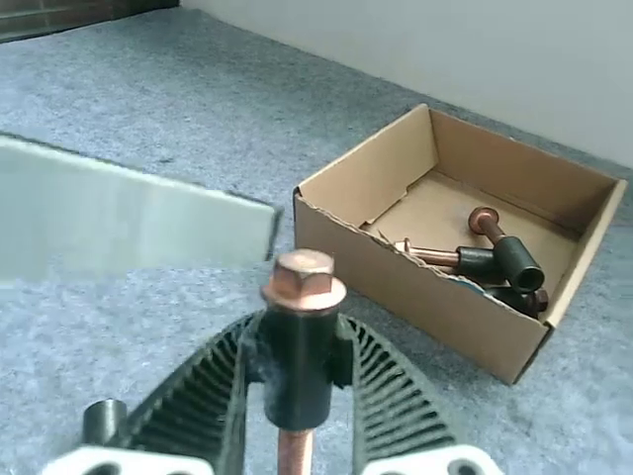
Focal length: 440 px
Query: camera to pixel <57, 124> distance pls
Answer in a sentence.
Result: From the viewpoint of this photo, pixel <57, 124> is 40.4 centimetres away.
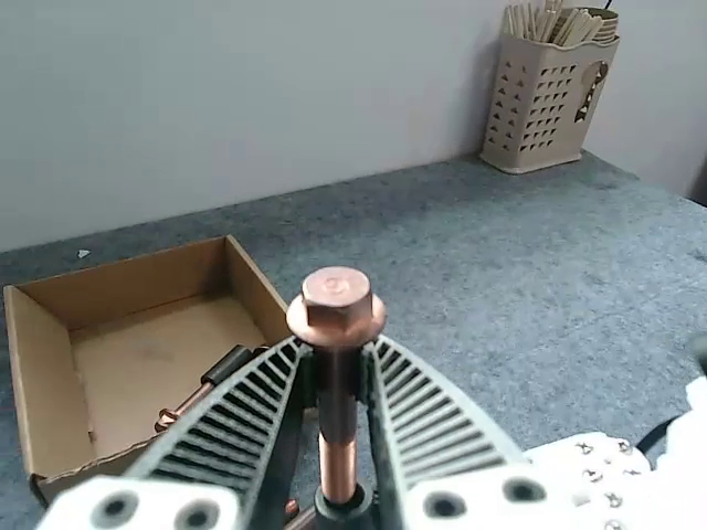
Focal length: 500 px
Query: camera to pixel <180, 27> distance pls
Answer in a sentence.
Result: From the viewpoint of this photo, pixel <180, 27> is 41.4 centimetres away.
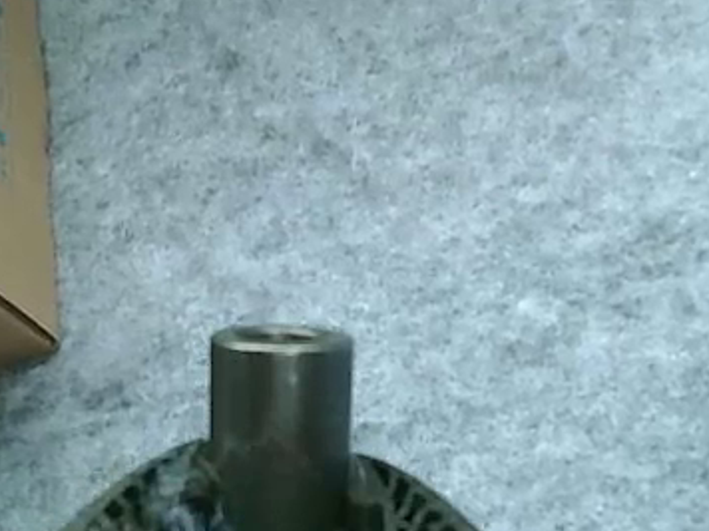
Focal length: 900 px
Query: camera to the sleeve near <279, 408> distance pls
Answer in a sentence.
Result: From the viewpoint of this photo, the sleeve near <279, 408> is 10.5 centimetres away.
